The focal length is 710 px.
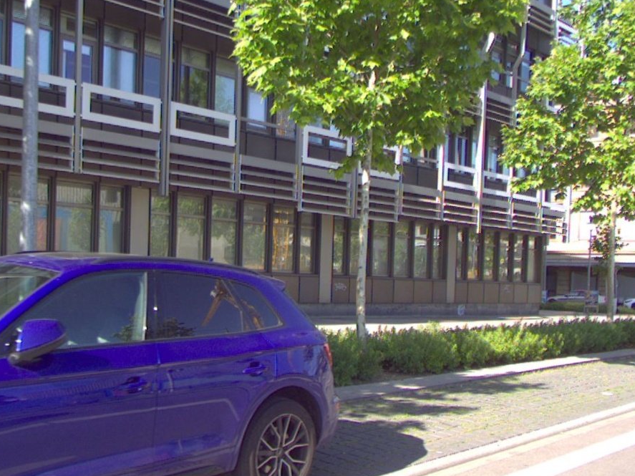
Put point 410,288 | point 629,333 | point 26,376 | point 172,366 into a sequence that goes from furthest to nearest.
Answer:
point 410,288 → point 629,333 → point 172,366 → point 26,376

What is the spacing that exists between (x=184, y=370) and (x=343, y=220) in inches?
889

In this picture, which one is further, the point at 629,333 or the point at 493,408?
the point at 629,333

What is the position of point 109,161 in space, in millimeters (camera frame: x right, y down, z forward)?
(-4937, -1785, 16523)

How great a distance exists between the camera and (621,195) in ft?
64.4

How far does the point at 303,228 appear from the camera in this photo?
23517 millimetres

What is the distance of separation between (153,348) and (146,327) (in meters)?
0.13

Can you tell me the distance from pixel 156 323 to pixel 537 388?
790 cm

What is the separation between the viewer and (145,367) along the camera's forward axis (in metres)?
4.03

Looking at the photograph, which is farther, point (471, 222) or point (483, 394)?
point (471, 222)

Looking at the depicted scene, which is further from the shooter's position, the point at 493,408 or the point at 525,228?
the point at 525,228

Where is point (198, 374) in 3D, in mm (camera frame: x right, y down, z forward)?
(-736, 810, 4306)

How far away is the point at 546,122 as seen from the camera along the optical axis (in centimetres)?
1880

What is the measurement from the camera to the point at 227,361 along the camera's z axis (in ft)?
14.7

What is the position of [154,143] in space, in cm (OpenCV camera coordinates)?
(-408, -229, 1763)

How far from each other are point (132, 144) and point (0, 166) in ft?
12.3

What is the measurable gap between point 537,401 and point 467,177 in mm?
21252

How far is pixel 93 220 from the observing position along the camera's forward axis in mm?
17552

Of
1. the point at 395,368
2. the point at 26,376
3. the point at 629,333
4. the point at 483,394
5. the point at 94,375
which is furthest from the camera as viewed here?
the point at 629,333

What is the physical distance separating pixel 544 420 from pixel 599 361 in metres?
6.85

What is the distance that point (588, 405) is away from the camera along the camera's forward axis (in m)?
9.82

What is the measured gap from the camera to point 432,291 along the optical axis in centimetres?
2834

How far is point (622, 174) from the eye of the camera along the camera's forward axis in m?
19.6
